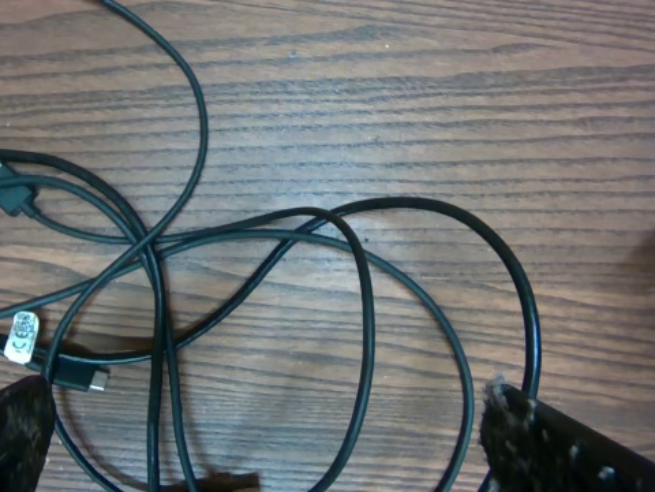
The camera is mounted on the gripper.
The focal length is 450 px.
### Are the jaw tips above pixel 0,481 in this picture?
yes

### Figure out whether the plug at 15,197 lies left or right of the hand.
left

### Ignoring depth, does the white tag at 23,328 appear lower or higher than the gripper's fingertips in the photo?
higher

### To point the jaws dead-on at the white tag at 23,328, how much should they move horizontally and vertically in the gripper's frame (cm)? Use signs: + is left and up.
10, -4

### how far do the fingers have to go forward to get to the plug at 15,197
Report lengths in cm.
11

